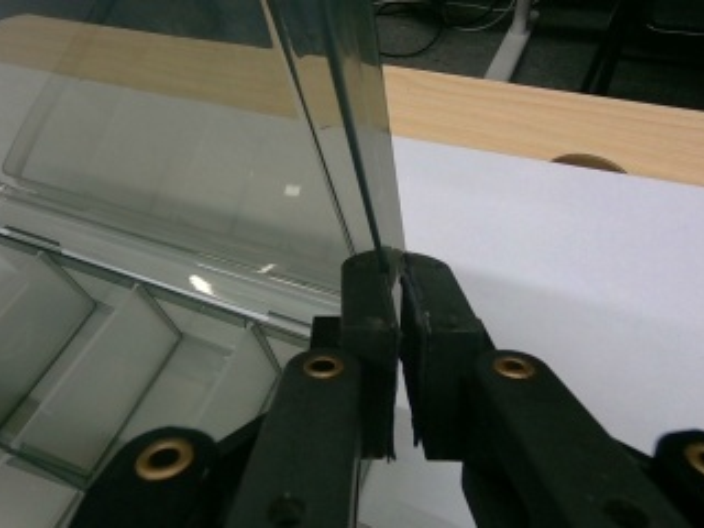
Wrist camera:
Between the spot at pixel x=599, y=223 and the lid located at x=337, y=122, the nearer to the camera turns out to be the lid located at x=337, y=122.
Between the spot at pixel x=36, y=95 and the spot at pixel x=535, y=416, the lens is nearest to the spot at pixel x=535, y=416.
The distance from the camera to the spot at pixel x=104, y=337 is 16.3 cm.
